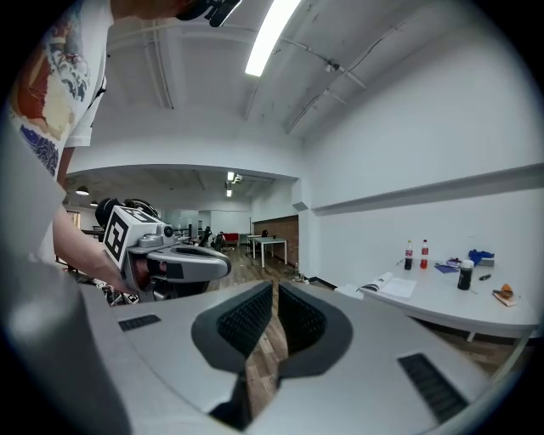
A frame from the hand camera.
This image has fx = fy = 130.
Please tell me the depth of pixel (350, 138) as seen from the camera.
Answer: Its depth is about 166 cm.
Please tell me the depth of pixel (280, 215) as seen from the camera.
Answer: Its depth is about 421 cm.
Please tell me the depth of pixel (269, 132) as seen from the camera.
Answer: Its depth is about 256 cm.
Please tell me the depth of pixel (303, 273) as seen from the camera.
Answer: Its depth is about 286 cm.
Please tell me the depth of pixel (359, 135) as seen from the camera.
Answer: Its depth is about 150 cm.
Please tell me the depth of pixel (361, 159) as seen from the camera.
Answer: Its depth is about 155 cm.
